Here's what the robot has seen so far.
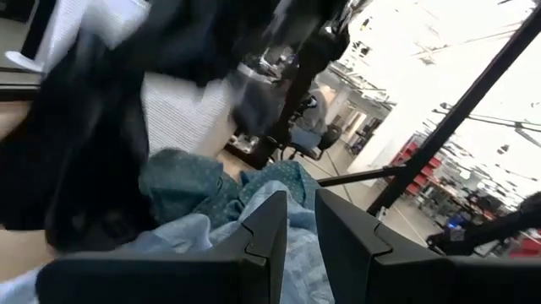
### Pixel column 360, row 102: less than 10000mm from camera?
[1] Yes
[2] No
[1] Yes

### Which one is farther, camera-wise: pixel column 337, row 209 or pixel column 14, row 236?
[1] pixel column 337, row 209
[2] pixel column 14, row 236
[2] pixel column 14, row 236

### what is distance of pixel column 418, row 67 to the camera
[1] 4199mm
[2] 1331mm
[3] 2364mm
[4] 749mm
[1] 4199mm

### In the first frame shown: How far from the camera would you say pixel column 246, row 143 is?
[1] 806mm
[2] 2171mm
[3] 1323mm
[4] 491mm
[1] 806mm

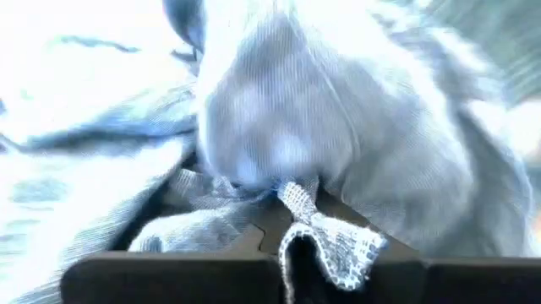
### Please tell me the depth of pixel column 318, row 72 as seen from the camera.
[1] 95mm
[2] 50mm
[1] 95mm

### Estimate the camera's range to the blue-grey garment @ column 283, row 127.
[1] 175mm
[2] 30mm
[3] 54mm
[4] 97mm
[4] 97mm

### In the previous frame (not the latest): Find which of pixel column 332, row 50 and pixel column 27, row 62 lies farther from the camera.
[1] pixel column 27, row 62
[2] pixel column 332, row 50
[1] pixel column 27, row 62

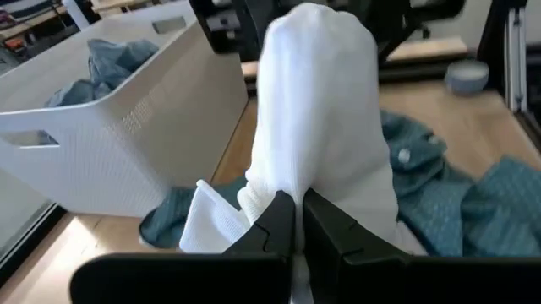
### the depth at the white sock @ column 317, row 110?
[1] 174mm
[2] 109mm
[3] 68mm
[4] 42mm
[2] 109mm

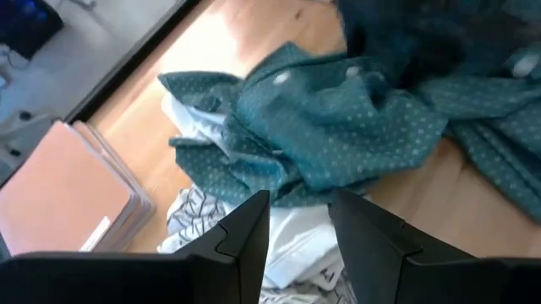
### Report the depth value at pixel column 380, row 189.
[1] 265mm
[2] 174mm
[1] 265mm

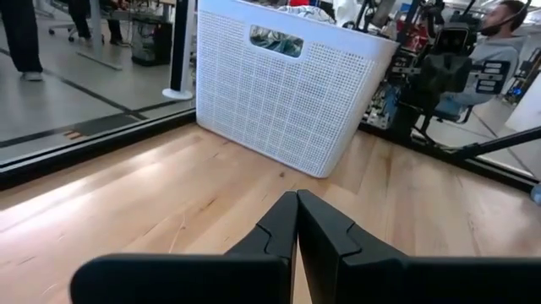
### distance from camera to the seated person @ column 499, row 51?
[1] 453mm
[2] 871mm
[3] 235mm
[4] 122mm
[1] 453mm

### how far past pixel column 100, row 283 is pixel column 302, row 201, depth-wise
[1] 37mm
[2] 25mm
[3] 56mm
[3] 56mm

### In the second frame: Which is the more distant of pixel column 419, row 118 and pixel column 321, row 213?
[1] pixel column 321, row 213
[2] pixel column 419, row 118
[2] pixel column 419, row 118

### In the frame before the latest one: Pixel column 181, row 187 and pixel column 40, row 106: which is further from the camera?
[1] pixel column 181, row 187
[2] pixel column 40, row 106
[2] pixel column 40, row 106

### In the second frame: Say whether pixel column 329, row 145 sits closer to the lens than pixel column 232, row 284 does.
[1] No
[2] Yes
[1] No

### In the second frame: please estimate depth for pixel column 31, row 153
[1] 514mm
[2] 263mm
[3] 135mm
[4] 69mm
[3] 135mm

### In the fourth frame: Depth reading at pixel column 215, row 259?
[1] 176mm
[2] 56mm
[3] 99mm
[2] 56mm

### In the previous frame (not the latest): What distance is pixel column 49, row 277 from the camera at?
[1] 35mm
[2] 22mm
[1] 35mm

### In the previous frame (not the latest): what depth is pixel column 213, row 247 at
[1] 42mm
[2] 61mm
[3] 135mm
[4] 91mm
[2] 61mm

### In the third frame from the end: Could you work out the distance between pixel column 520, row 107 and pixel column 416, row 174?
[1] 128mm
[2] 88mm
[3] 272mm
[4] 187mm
[3] 272mm

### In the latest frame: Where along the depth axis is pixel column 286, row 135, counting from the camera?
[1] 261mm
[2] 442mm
[2] 442mm

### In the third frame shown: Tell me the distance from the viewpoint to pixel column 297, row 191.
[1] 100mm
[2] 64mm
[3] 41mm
[1] 100mm

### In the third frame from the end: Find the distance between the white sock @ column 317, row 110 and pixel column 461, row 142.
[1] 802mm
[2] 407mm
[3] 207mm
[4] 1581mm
[2] 407mm

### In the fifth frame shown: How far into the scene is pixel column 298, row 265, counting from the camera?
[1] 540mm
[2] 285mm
[2] 285mm

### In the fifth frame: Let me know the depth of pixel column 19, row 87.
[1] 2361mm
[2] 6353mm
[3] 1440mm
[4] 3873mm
[1] 2361mm

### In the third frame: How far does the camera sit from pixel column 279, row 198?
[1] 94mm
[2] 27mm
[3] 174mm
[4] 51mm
[1] 94mm

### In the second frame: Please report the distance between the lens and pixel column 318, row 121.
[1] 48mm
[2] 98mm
[2] 98mm

